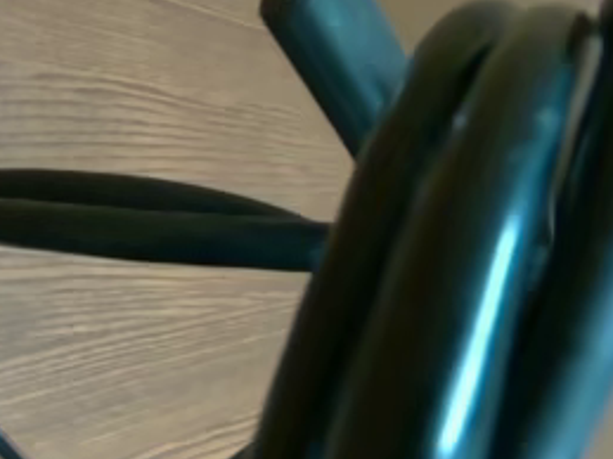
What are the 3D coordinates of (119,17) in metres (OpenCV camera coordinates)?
(-0.152, -0.172, 0.613)

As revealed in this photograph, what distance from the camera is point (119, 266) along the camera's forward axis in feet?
1.84

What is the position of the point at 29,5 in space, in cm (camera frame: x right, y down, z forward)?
(-19.7, -16.1, 52.9)

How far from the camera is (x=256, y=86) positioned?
776 millimetres

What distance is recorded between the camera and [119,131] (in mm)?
587

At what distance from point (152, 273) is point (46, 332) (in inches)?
4.73

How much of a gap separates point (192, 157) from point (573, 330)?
616mm

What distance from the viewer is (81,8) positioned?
22.69 inches

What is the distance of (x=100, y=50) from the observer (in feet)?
1.92

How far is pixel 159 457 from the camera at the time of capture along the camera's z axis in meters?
0.55

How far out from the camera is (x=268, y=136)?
2.543ft

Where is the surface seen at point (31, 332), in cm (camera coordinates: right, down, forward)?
(-17.8, 6.6, 47.4)

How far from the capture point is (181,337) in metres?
0.60

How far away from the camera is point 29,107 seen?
510 millimetres

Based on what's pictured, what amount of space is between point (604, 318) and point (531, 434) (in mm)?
10
